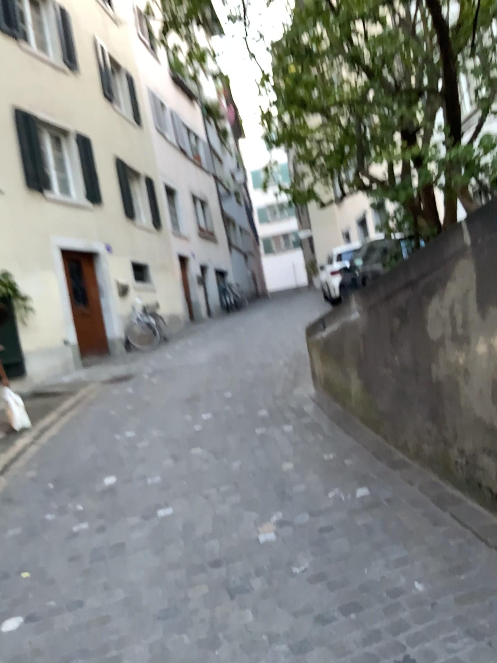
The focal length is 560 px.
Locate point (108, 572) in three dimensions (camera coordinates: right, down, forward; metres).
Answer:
(-0.72, 1.29, 2.90)

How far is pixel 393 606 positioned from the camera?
86.6 inches

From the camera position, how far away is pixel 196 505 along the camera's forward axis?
3.46 meters

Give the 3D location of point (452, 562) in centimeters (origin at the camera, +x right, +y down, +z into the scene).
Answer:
(90, 103, 242)

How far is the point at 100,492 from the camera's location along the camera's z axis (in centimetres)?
395

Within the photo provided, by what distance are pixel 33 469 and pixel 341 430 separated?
2644 millimetres

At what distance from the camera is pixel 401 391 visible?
3600mm

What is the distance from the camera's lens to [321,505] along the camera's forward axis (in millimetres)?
3137

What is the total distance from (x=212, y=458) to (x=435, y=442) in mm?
1732

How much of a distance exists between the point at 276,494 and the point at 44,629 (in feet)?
4.77

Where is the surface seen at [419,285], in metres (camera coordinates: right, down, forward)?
(0.99, -0.23, 3.21)

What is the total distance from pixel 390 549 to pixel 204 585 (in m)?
0.89

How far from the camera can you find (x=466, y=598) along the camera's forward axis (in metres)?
2.18

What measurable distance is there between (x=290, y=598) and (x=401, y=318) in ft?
6.00

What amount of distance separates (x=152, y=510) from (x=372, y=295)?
2.12 meters

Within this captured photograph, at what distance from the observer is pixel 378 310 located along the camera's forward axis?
3910 millimetres

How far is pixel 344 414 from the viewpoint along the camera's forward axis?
4543 millimetres

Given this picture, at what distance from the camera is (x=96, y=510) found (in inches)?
144
